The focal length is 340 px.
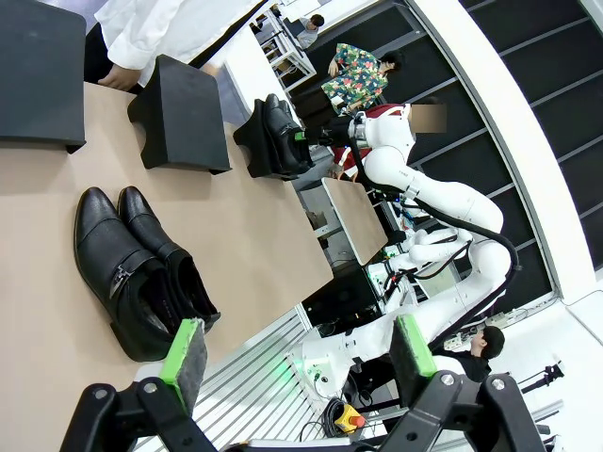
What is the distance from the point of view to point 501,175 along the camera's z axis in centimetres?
421.6

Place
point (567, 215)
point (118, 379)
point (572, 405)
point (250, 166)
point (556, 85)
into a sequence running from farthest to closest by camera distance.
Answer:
point (567, 215)
point (556, 85)
point (572, 405)
point (250, 166)
point (118, 379)

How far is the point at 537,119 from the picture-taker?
3.72 meters

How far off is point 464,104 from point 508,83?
0.72m

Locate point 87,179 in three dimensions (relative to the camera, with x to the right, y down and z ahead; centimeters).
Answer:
(-35.2, -8.5, 48.2)

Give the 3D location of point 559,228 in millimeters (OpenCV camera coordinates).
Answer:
(3670, -42, 3892)

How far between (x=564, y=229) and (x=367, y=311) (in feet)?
12.20

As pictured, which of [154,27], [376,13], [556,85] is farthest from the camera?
[376,13]

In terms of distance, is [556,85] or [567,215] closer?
[556,85]

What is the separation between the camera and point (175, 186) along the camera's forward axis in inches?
26.95

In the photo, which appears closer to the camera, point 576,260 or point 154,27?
point 154,27

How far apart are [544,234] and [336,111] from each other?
3.47m

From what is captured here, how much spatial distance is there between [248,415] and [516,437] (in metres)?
0.80

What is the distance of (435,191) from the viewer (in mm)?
846

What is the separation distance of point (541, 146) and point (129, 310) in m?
5.05

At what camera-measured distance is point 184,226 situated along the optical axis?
658 millimetres

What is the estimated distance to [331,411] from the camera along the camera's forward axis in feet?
3.32

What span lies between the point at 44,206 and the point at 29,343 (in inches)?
7.77

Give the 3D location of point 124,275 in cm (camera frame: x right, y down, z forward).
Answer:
(-22.8, 5.7, 39.9)

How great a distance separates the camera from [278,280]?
88.9 centimetres

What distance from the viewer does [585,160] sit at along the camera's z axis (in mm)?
3555

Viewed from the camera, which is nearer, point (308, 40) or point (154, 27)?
point (154, 27)

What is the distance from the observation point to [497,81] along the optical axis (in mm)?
3799
